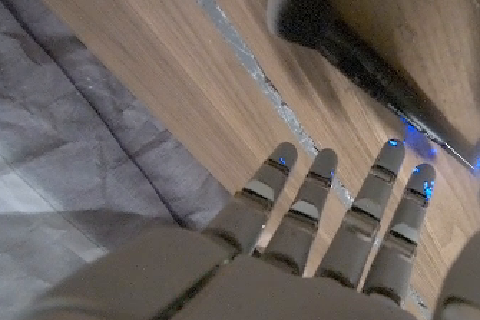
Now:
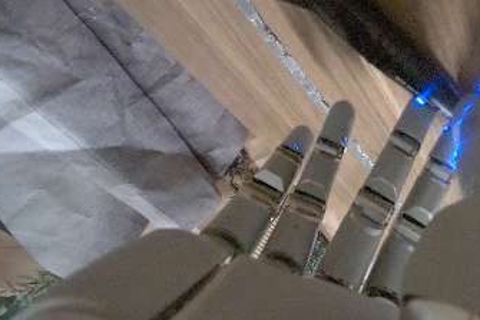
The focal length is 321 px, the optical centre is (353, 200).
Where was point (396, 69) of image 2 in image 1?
[388, 97]
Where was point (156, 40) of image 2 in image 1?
[148, 109]
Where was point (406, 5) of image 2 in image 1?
[397, 43]
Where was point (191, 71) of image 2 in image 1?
[179, 135]
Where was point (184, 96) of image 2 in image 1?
[169, 161]
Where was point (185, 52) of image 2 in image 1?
[177, 115]
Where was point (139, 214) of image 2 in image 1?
hidden
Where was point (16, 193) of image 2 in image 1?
out of view
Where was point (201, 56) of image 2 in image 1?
[193, 118]
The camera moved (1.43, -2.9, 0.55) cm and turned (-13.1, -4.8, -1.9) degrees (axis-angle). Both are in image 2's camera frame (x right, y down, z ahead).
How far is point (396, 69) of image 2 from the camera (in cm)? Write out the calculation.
Same point in image 1: (388, 97)
Lens distortion: small, but non-square pixels can throw off triangulation
Depth: about 13.6 cm
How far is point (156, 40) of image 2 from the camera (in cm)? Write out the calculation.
Same point in image 1: (148, 109)
Lens distortion: small, but non-square pixels can throw off triangulation
Depth: about 36.8 cm
